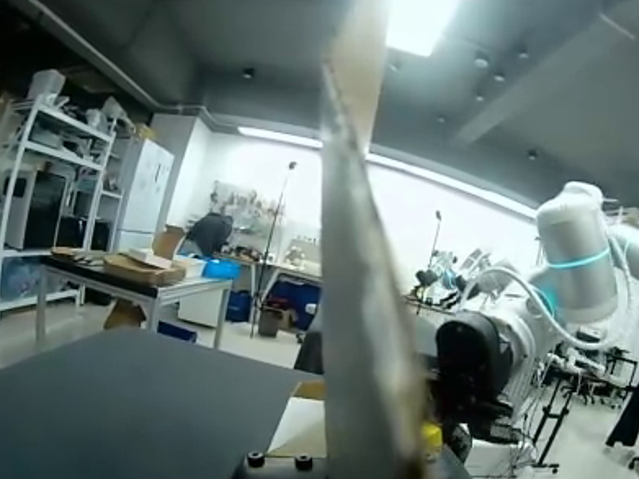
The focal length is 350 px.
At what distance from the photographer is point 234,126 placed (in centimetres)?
468.6

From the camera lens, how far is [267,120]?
4.568m

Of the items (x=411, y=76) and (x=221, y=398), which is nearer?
(x=221, y=398)

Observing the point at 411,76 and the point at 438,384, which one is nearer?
the point at 438,384

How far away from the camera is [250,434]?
1.288 feet

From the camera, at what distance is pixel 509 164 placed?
4.489 meters

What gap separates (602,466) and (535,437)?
1.014m

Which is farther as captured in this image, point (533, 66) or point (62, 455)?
point (533, 66)

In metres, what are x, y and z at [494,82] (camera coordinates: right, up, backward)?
(1.675, 1.655, -2.873)

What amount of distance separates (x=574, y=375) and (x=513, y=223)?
402.4 cm

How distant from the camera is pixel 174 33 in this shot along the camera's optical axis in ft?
10.914

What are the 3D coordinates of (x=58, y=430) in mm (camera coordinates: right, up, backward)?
(-305, -194, -259)

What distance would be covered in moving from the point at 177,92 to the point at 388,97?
108.90 inches

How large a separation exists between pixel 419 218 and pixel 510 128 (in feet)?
6.240

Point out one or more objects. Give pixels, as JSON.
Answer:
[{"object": "table", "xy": [49, 438]}]

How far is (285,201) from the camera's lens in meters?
4.904

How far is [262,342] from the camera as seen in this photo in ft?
11.119

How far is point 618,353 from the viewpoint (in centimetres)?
330.7
